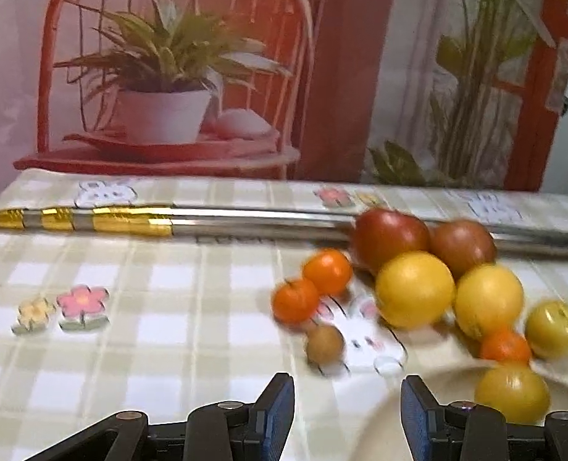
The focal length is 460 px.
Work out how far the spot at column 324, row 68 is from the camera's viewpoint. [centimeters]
68.3cm.
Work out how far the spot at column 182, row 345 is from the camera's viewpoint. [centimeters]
30.6cm.
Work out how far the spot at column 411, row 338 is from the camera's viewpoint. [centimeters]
32.7cm.
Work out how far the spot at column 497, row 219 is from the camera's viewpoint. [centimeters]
51.7cm.
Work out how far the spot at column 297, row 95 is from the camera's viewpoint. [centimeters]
70.0cm.
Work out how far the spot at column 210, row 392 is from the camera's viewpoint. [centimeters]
27.3cm.
